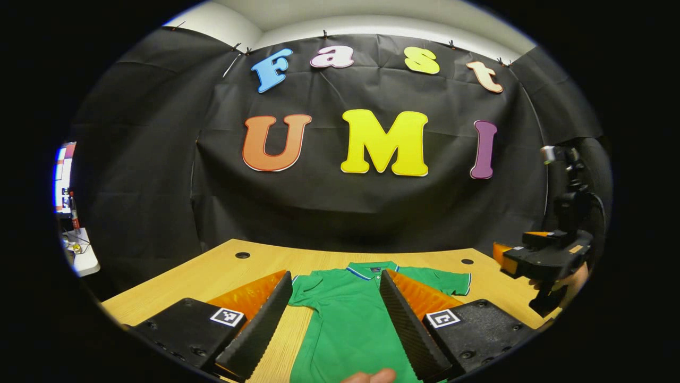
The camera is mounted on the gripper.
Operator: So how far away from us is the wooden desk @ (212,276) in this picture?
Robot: 31 centimeters
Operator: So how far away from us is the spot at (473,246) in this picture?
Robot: 61 centimeters
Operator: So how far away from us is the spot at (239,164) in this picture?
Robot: 63 centimeters
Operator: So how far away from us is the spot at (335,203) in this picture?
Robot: 64 centimeters
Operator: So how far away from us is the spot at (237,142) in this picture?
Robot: 62 centimeters
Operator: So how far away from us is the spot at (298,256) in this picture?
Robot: 53 centimeters
